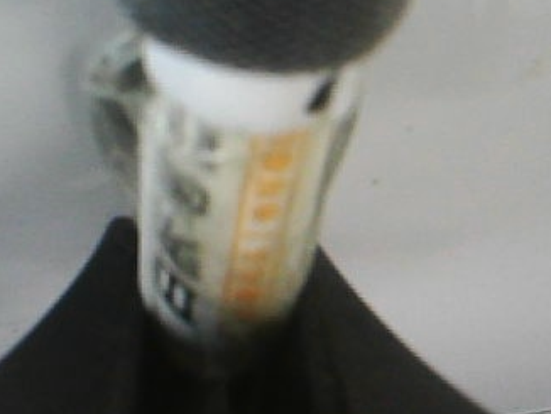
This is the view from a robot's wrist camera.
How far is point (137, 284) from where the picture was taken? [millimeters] 102 mm
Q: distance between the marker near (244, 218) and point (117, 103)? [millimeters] 25 mm
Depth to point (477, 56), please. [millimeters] 165 mm
